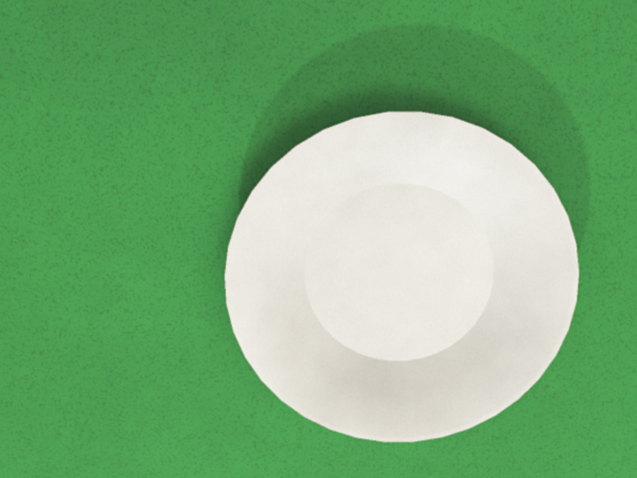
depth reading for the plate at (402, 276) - 0.351m.
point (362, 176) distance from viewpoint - 0.333m.
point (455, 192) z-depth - 0.336m.
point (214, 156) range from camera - 0.341m.
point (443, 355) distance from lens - 0.361m.
